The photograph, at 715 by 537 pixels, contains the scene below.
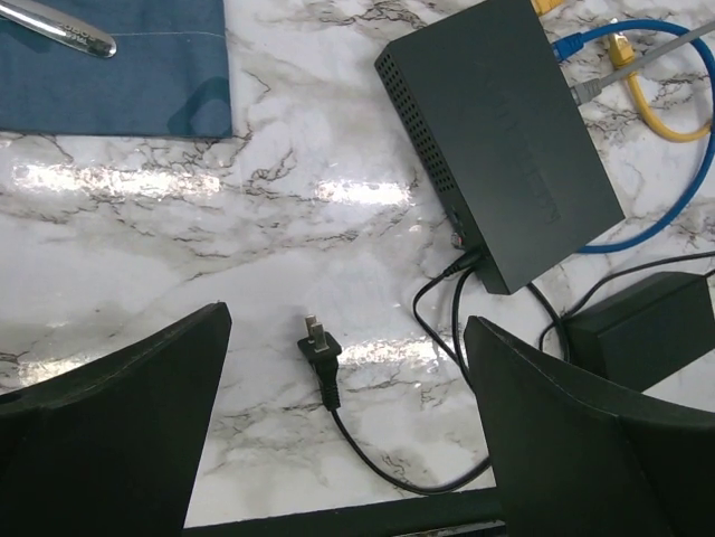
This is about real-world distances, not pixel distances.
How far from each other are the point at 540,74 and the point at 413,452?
0.818ft

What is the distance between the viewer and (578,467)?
0.071m

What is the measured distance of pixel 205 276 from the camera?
0.239m

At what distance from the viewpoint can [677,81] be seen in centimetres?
33.4

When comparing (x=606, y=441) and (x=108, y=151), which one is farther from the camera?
(x=108, y=151)

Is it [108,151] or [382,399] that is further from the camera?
[382,399]

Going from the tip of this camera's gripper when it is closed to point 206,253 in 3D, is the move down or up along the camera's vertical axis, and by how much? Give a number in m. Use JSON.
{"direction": "up", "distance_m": 0.030}

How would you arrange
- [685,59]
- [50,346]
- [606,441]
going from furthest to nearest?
[685,59] > [50,346] > [606,441]

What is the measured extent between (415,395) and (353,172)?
0.146m

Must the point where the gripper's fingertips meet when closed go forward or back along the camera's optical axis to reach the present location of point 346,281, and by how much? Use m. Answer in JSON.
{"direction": "forward", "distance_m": 0.115}

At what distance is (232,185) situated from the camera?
0.787 feet

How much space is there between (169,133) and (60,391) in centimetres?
17.5

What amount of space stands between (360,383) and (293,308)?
0.064 m

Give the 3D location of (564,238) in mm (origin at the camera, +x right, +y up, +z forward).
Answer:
(126, 21, 267)

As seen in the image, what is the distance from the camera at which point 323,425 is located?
26.6cm

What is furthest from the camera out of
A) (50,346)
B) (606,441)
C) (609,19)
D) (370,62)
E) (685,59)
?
(685,59)

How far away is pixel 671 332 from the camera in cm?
30.0

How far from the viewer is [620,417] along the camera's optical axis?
6.4cm

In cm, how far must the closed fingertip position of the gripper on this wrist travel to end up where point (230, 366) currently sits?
12.3

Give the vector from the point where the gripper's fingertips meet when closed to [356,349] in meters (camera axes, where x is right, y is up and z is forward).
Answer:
(0.004, -0.028, 0.120)

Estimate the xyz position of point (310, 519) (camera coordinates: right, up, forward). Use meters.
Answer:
(-0.031, -0.151, 0.267)

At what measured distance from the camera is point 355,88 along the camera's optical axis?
25.7 cm

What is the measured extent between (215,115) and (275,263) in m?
0.084

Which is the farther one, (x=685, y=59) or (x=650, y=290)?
(x=685, y=59)

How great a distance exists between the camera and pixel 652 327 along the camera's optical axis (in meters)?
0.294

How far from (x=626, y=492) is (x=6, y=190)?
0.869 feet

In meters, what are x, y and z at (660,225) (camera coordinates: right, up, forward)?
(0.231, 0.037, 0.333)
